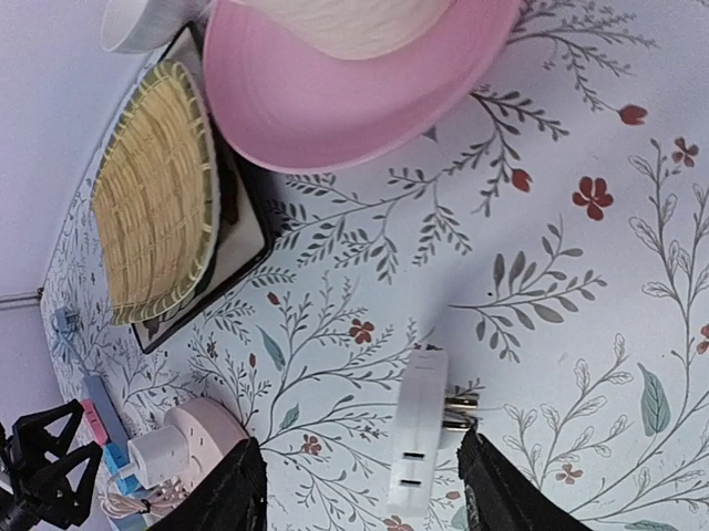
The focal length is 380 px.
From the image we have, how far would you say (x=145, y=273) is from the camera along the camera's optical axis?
0.27m

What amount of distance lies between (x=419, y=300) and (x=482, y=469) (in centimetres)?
10.5

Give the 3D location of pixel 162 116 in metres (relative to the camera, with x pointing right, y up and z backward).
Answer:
(-0.143, 0.108, -0.240)

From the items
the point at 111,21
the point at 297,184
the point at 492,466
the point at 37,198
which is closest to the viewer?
the point at 492,466

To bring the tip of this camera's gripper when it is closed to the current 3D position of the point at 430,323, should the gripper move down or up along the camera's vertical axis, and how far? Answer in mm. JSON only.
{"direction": "up", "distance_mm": 24}

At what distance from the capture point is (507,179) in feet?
0.48

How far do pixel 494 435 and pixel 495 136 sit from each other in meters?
0.14

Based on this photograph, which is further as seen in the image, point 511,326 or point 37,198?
point 37,198

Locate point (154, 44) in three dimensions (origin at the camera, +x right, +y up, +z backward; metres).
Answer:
(-0.160, 0.174, -0.237)

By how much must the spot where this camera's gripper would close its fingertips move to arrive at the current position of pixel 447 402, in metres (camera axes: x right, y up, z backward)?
(0.042, -0.014, -0.074)

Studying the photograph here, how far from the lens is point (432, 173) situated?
0.545 ft

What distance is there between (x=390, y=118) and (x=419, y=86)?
2.0 cm

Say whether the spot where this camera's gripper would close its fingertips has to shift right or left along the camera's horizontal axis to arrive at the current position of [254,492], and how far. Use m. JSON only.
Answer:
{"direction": "left", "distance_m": 0.026}

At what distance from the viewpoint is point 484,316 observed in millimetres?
158

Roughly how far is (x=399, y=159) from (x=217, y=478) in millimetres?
151

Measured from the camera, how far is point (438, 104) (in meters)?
0.14

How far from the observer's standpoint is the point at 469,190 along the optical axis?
157 millimetres

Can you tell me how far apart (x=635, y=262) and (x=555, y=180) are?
0.05 m

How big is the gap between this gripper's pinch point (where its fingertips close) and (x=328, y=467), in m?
0.14

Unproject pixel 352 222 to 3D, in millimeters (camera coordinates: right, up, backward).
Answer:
(-2, 20, -191)

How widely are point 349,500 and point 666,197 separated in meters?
0.24

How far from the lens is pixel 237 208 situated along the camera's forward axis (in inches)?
8.54

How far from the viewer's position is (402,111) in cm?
16.2

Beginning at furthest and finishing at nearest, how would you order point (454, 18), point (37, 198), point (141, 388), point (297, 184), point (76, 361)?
point (76, 361) > point (37, 198) > point (141, 388) > point (297, 184) > point (454, 18)

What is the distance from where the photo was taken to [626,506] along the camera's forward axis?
0.12 m

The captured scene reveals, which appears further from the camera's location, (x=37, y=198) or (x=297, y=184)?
(x=37, y=198)

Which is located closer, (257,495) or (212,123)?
(257,495)
